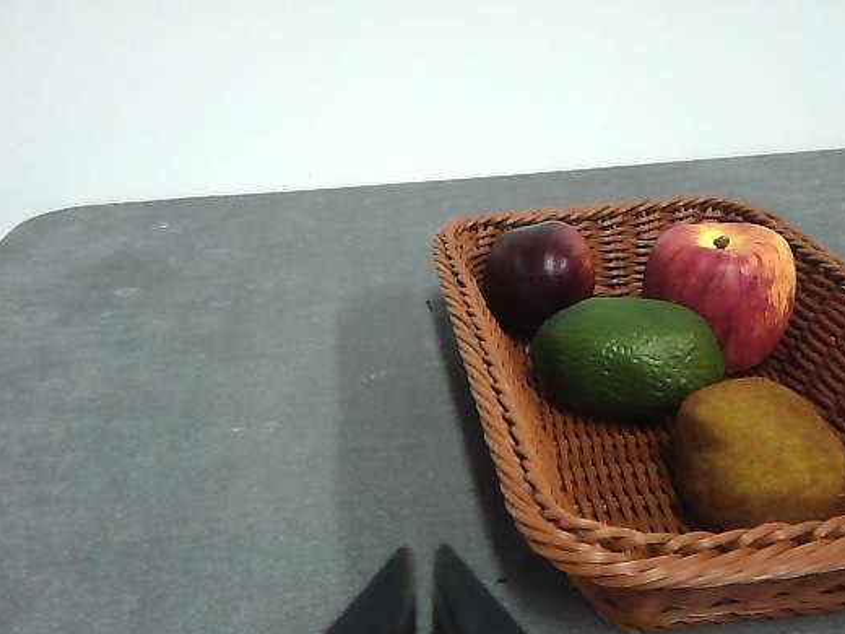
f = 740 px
<question>Give me the width of the green fruit at (610,356), please.</question>
<answer>Roughly 5.3 centimeters</answer>
<question>Need to know how long the green fruit at (610,356) is before moving on.</question>
<answer>Roughly 8.3 centimeters</answer>
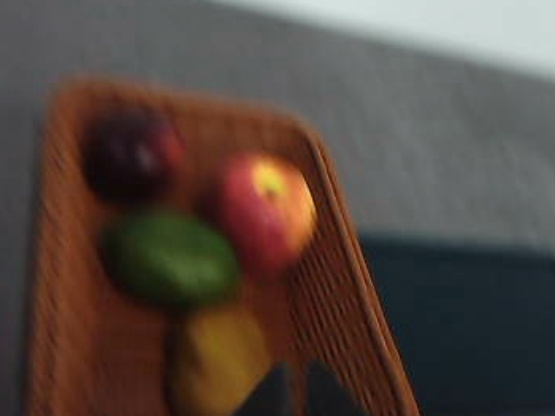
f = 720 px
<question>Give me the width of the dark red fruit at (133,150), please.</question>
<answer>Roughly 6.2 centimeters</answer>
